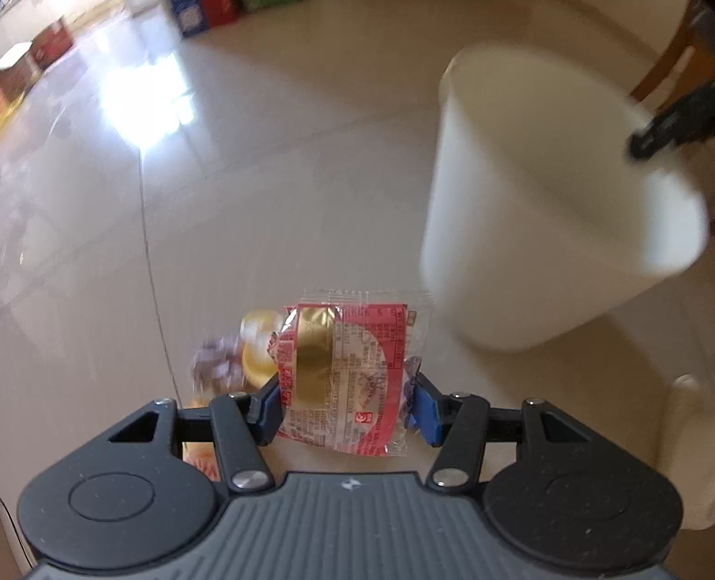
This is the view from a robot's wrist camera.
The camera is separated from the spot at (255, 62) by 27.2 inches.
The estimated depth of the spot at (330, 70) from the camera is 25.8 inches.
The distance from the spot at (134, 456) to the spot at (441, 483) is 2.7 inches.
Measured from the camera, the spot at (277, 447) is 13.9 inches away.
Between the spot at (328, 249) and the spot at (441, 483), the one lying at greater depth is the spot at (328, 249).
As the crow flies, the spot at (328, 249) to the spot at (330, 70) is 19.0 inches.
When the spot at (293, 358) and the spot at (134, 456) are compared by camera distance, the farther is the spot at (293, 358).
